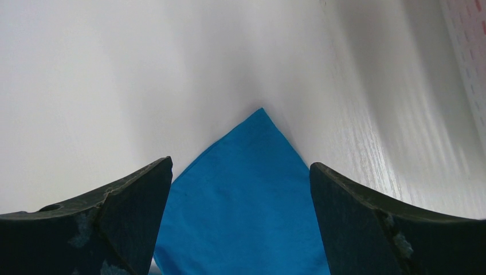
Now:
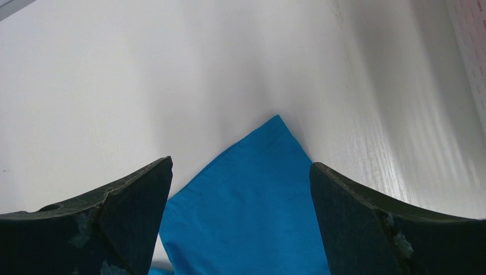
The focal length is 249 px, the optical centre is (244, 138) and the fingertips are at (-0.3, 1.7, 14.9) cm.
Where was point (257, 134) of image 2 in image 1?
[241, 129]
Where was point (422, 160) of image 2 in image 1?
[411, 149]
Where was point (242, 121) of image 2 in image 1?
[224, 116]
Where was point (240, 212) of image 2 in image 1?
[227, 211]
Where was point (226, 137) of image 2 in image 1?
[209, 134]
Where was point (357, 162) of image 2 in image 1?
[346, 154]
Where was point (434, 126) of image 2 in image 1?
[423, 114]
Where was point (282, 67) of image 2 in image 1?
[265, 58]
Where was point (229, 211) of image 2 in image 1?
[216, 211]
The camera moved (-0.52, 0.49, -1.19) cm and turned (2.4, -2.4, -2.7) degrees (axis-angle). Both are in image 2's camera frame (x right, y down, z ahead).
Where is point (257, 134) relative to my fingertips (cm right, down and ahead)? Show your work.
Same point in image 1: (241, 129)
Lens distortion: small
With the camera's turn undone = (241, 129) rotated by (-2.4, 2.4, 2.7) degrees = (252, 140)
Disparity in y = 140 - 134 = 6 px, too small to triangulate
Depth by eye ≈ 22.3 cm
Right of the camera = (x - centre x) · depth / focal length = (257 - 244) · 22.3 / 249 = 1.2 cm
Down from the camera = (y - centre y) · depth / focal length = (134 - 138) · 22.3 / 249 = -0.4 cm
Offset = (right, down, depth) - fingertips = (1.2, -0.4, 22.3) - (-0.3, 1.7, 14.9) = (1.5, -2.1, 7.4) cm
Between the fingers? no
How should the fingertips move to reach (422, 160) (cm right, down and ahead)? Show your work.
Same point in image 1: (411, 149)
Lens distortion: small
With the camera's turn undone = (411, 149) rotated by (-2.4, 2.4, 2.7) degrees = (426, 168)
Disparity in y = 168 - 160 = 8 px, too small to triangulate
Depth by eye ≈ 19.0 cm
Right of the camera = (x - centre x) · depth / focal length = (422 - 244) · 19.0 / 249 = 13.6 cm
Down from the camera = (y - centre y) · depth / focal length = (160 - 138) · 19.0 / 249 = 1.7 cm
Offset = (right, down, depth) - fingertips = (13.6, 1.7, 19.0) - (-0.3, 1.7, 14.9) = (13.9, 0.0, 4.1) cm
Between the fingers? no
